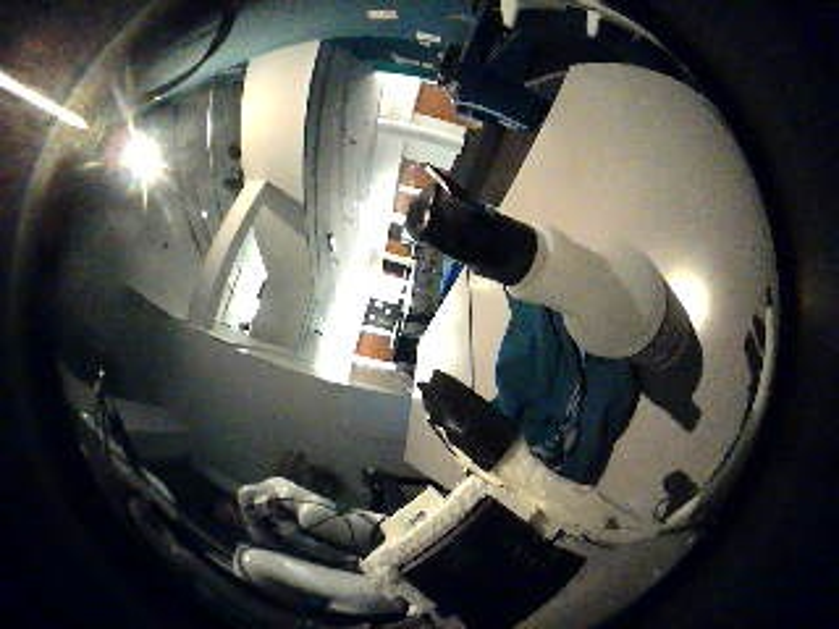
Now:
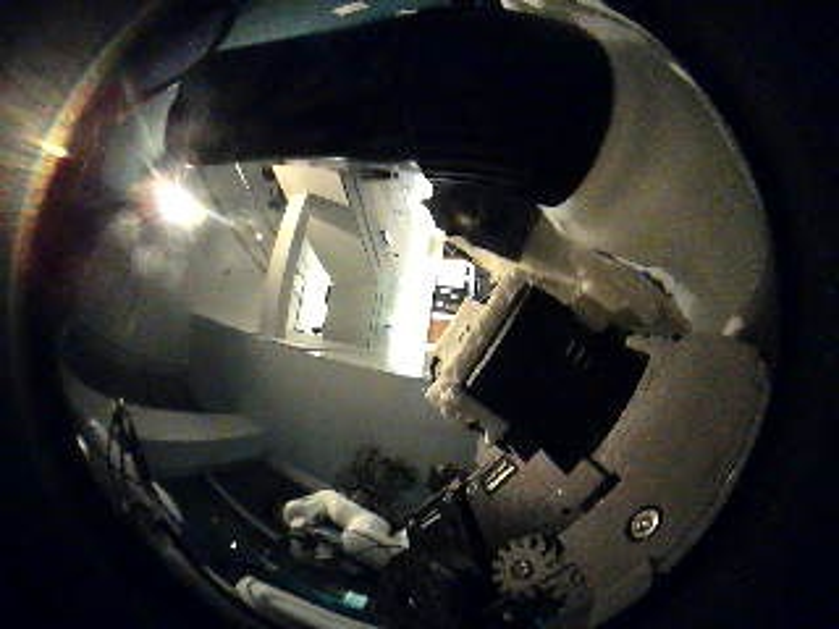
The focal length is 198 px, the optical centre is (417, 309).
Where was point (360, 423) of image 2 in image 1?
[287, 428]
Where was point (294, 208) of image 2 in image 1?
[249, 193]
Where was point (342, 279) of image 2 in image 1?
[279, 276]
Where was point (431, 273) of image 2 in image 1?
[368, 286]
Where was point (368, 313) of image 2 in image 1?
[300, 316]
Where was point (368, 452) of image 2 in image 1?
[295, 457]
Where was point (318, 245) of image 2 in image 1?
[263, 236]
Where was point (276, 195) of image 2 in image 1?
[235, 175]
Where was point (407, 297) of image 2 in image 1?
[341, 306]
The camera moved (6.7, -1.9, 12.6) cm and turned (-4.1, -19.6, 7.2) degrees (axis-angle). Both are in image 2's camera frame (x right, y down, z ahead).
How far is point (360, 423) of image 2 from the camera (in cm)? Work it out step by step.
Same point in image 1: (287, 428)
Lens distortion: too large to triangulate
Depth: about 209.2 cm
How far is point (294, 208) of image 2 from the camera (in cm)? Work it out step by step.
Same point in image 1: (249, 193)
Lens distortion: too large to triangulate
Depth: about 302.0 cm
